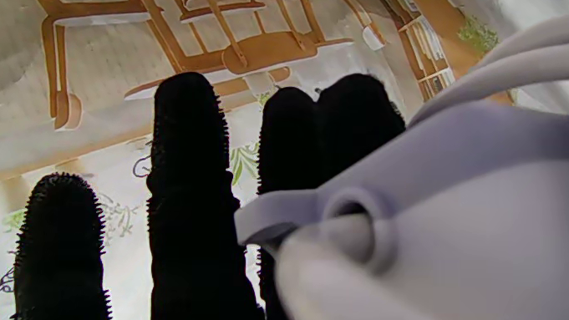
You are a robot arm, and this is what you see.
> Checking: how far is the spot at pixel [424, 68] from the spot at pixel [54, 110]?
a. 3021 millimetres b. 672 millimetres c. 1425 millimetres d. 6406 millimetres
b. 672 millimetres
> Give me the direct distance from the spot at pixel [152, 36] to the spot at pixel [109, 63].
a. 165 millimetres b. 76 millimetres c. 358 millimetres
b. 76 millimetres
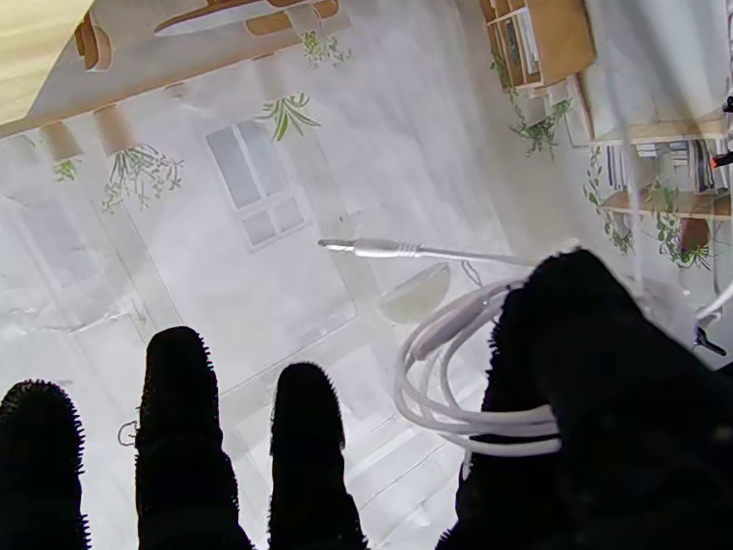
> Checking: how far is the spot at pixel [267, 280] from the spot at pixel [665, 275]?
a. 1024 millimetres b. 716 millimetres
a. 1024 millimetres
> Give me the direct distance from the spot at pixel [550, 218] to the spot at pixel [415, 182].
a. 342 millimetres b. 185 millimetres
a. 342 millimetres
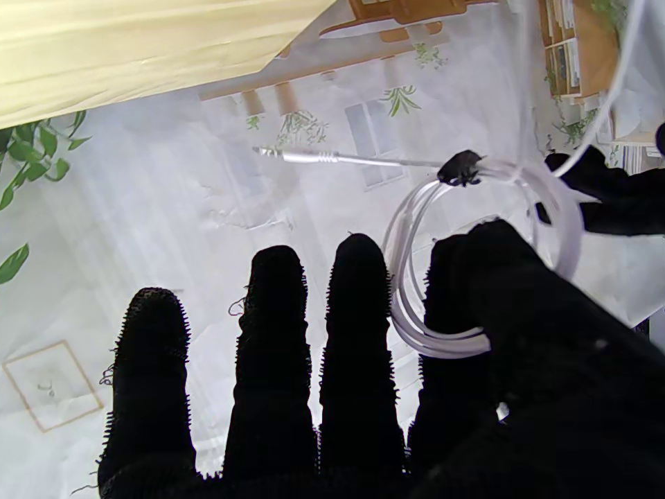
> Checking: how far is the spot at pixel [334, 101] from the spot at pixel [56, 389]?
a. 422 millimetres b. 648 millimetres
b. 648 millimetres
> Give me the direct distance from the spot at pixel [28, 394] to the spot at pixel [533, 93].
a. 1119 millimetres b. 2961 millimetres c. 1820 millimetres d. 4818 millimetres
a. 1119 millimetres
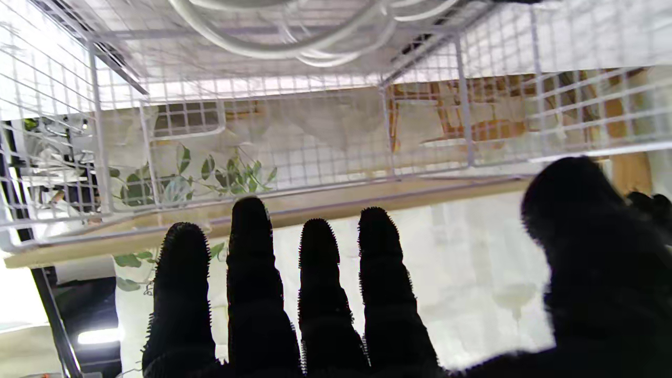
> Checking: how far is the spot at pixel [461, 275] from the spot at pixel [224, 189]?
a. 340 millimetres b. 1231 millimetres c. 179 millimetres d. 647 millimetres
d. 647 millimetres
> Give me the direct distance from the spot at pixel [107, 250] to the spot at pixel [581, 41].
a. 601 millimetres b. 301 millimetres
a. 601 millimetres
